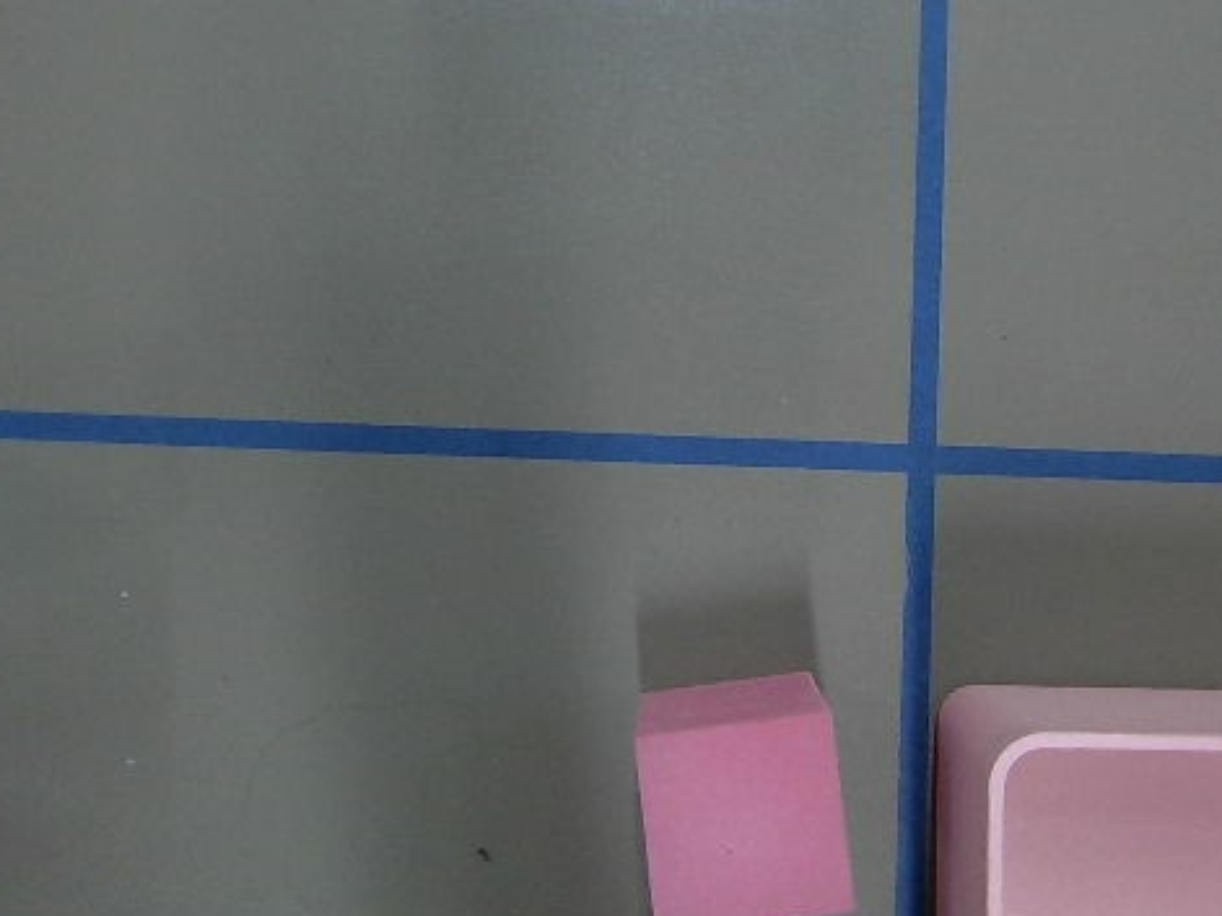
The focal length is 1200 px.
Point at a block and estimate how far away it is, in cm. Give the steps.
Pixel: (740, 777)
Opposite edges: (644, 816), (840, 792)
Apparent size = √((840 − 644)² + (816 − 792)²) = 197 px
True size ≈ 5.8 cm
Depth = focal length × true size ÷ apparent size = 1200 × 5.8 ÷ 197 = 35.3 cm
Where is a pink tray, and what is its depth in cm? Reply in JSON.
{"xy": [1122, 823], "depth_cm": 41.7}
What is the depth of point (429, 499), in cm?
42.4
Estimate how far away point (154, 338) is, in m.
0.427
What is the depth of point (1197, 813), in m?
0.417
